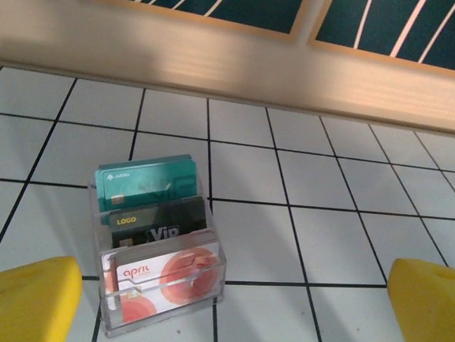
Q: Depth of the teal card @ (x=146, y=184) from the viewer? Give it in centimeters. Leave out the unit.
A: 28.4
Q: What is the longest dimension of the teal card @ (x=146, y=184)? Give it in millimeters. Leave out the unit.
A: 89
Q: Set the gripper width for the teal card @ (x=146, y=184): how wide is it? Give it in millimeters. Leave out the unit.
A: 42
